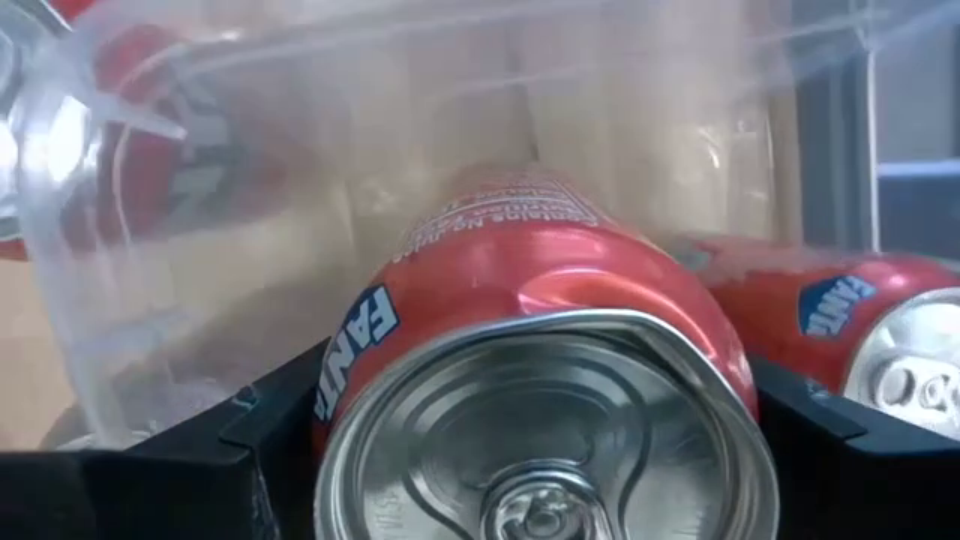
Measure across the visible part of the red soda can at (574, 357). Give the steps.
Physical size ~ 6.3 cm
Edges: (324, 357), (744, 357)
Size in the image = 744 - 324 = 420 px
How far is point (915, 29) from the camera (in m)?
0.241
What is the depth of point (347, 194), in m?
0.225
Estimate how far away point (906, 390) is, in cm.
12.2
